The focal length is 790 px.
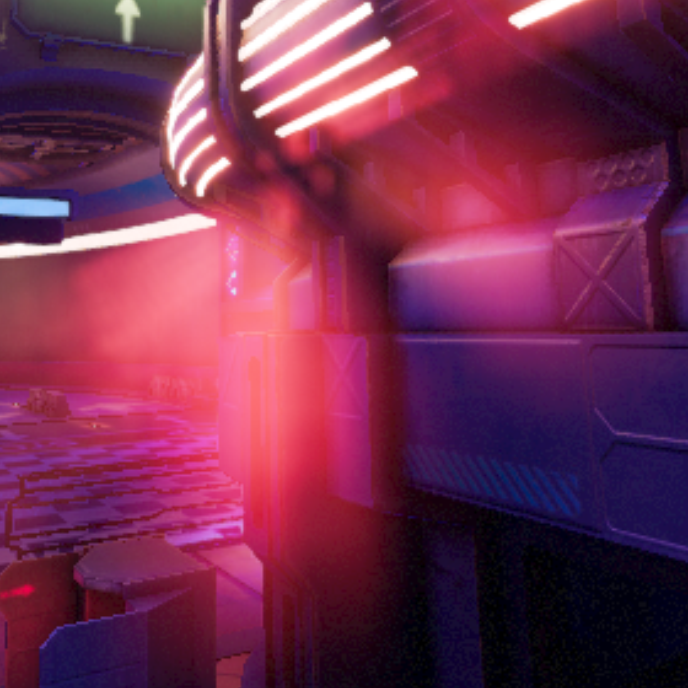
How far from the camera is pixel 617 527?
276cm

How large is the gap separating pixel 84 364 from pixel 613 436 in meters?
43.6

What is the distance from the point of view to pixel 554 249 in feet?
10.2

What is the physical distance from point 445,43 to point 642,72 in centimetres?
67

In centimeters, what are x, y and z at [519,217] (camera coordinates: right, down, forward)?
(77, -58, 350)

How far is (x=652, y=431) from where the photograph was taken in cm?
261

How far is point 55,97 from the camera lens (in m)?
27.3

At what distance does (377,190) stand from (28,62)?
24.7 metres

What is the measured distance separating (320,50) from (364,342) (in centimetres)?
133

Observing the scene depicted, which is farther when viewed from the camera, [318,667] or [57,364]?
[57,364]

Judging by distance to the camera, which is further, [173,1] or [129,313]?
[129,313]

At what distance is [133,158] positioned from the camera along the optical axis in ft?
116

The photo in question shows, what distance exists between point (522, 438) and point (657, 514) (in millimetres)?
565

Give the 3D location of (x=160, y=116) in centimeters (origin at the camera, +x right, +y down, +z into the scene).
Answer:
(-726, -902, 2952)

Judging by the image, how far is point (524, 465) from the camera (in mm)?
3087

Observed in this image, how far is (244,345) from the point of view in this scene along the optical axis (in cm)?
411

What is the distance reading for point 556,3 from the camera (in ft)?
7.52

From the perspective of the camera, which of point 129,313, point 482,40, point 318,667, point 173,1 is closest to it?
point 482,40

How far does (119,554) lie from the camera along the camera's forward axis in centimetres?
410

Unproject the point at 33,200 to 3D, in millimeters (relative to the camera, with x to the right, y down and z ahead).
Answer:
(-9390, -4370, 22755)

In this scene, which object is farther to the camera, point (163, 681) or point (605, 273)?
point (163, 681)

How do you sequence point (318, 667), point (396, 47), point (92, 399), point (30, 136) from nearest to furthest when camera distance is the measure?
point (396, 47) < point (318, 667) < point (30, 136) < point (92, 399)

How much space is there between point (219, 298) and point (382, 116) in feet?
101
